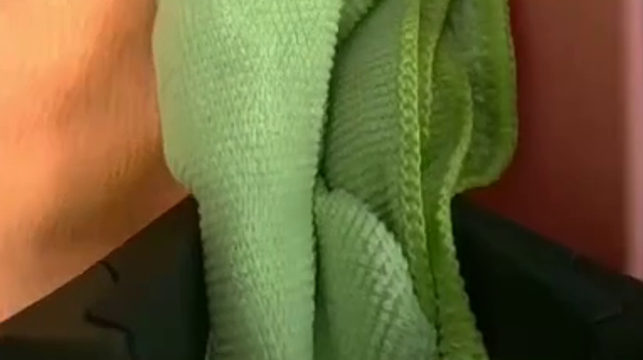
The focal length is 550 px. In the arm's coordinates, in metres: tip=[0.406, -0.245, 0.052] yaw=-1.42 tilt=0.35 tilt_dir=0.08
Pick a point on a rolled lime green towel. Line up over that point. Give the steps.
Rolled lime green towel: pixel (318, 69)
Where the gripper would land: (334, 212)
Error right in the image ≈ -0.005 m
Error up in the image ≈ 0.027 m
Image right, in the arm's axes = (cos(yaw), sin(yaw)) = (cos(-1.42), sin(-1.42)) = (0.150, -0.989)
Image up, in the arm's axes = (-sin(yaw), cos(yaw)) = (0.989, 0.150)
Move = error right · image right + error up · image up = -0.005 · (0.150, -0.989) + 0.027 · (0.989, 0.150) = (0.026, 0.009) m
Goal = tip + move = (0.406, -0.245) + (0.026, 0.009) = (0.432, -0.236) m
Distance to move = √(0.026² + 0.009²) = 0.028 m
Lined up before the move (within 0.02 m)? 0.028 ≥ 0.02, so no
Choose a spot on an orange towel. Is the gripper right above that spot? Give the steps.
Orange towel: pixel (15, 69)
Where the gripper would land: (334, 212)
Error right in the image ≈ -0.063 m
Error up in the image ≈ 0.029 m
Image right, in the arm's axes = (cos(yaw), sin(yaw)) = (cos(-1.42), sin(-1.42)) = (0.150, -0.989)
Image up, in the arm's axes = (-sin(yaw), cos(yaw)) = (0.989, 0.150)
Move = error right · image right + error up · image up = -0.063 · (0.150, -0.989) + 0.029 · (0.989, 0.150) = (0.019, 0.067) m
Goal = tip + move = (0.406, -0.245) + (0.019, 0.067) = (0.425, -0.178) m
Distance to move = √(0.019² + 0.067²) = 0.070 m
Lined up (within 0.02 m)? 0.070 ≥ 0.02, so no
